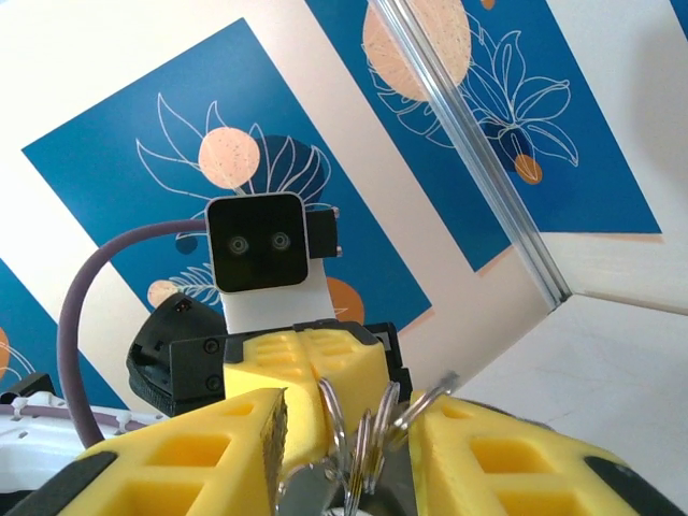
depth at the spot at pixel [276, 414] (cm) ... 8.3
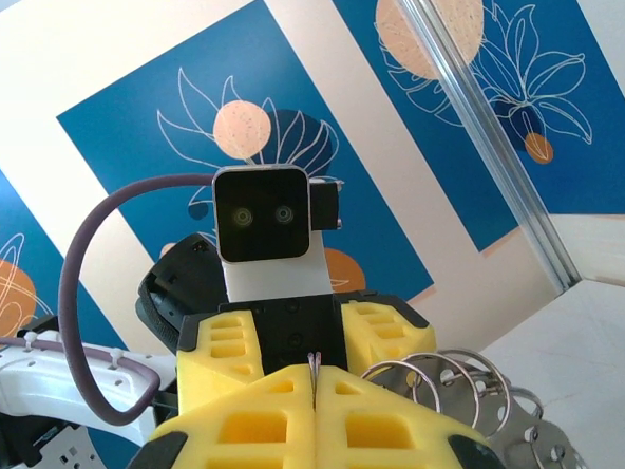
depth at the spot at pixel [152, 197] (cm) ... 71.8
